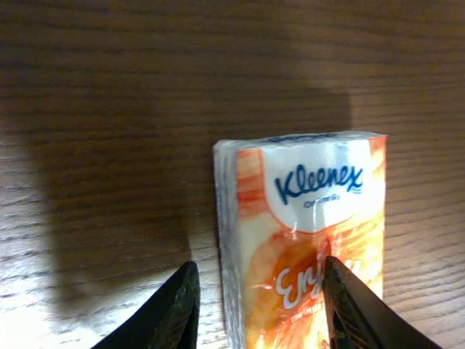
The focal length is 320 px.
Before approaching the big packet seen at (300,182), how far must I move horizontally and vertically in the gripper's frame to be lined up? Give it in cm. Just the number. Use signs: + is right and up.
1.2, 3.3
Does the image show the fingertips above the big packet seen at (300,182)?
no
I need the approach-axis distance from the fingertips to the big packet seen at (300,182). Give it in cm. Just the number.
0.6
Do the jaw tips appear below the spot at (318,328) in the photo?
no
